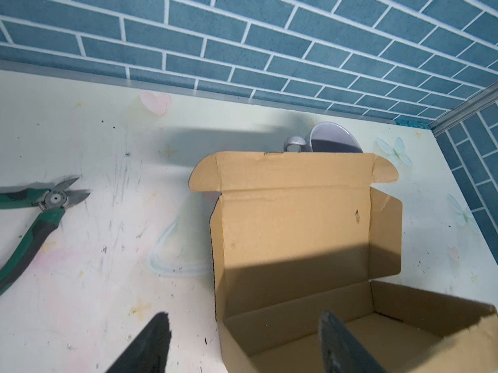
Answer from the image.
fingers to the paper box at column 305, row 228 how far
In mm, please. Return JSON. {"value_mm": 254}
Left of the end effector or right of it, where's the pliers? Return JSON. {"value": "left"}
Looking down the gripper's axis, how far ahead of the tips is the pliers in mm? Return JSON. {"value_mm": 185}
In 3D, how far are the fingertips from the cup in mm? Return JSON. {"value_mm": 389}
